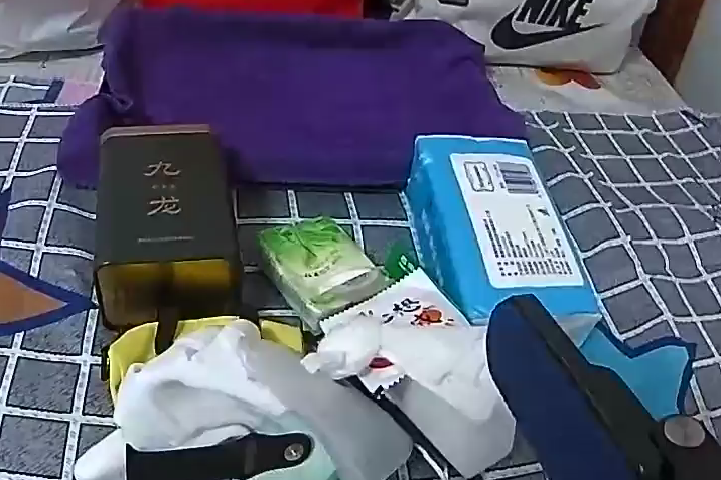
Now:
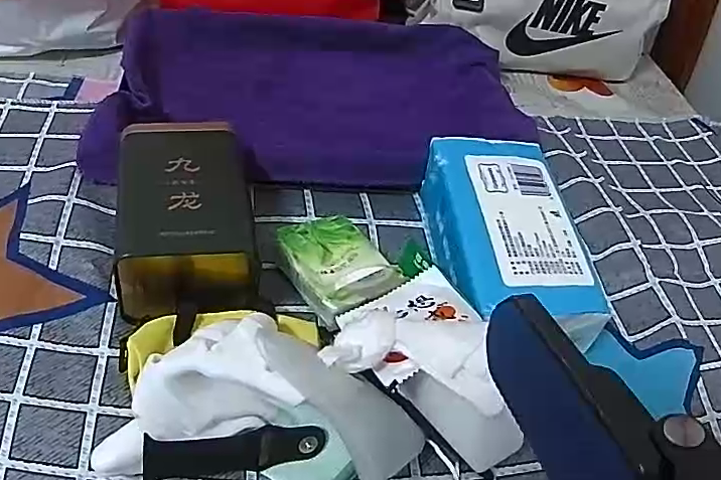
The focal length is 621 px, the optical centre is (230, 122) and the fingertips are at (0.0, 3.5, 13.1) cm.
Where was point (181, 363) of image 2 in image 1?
[162, 373]
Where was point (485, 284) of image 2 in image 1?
[472, 285]
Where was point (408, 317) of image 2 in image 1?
[393, 321]
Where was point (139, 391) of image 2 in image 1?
[121, 401]
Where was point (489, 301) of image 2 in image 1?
[477, 303]
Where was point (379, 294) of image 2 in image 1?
[364, 297]
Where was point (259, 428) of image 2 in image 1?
[243, 436]
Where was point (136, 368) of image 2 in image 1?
[117, 378]
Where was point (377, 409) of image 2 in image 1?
[363, 415]
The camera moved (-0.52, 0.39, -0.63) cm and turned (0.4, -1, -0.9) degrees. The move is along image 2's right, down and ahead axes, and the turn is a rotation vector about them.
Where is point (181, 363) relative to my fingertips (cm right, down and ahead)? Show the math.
Match in image 1: (162, 373)
Lens distortion: too large to triangulate
Depth by eye ≈ 26.1 cm
Right of the camera ≈ -2.2 cm
Down from the camera ≈ 10.7 cm
Offset = (right, down, depth) - fingertips = (-2.2, 10.7, 26.1) - (0.0, 3.5, 13.1) = (-2.2, 7.2, 13.0) cm
Between the fingers? no
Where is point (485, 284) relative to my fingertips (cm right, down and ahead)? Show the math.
Match in image 1: (472, 285)
Lens distortion: large, but it has little effect on this depth
Without the rotation = (472, 285) rotated by (-0.4, 1, 0.9) degrees = (482, 295)
Parallax in y = 295 - 284 = 11 px
Pixels from centre = 295 - 122 = 173 px
Depth = (focal length * move down - pixels from centre * move ahead) / parallax = (621 * 0.39 - 173 * (-0.63)) / 11 = (242.19 - (-108.99)) / 11 = 351.18 / 11 = 31.9 cm
Right of the camera ≈ 14.4 cm
Down from the camera ≈ 9.1 cm
Offset = (right, down, depth) - fingertips = (14.4, 9.1, 31.9) - (0.0, 3.5, 13.1) = (14.4, 5.6, 18.8) cm
Between the fingers? no
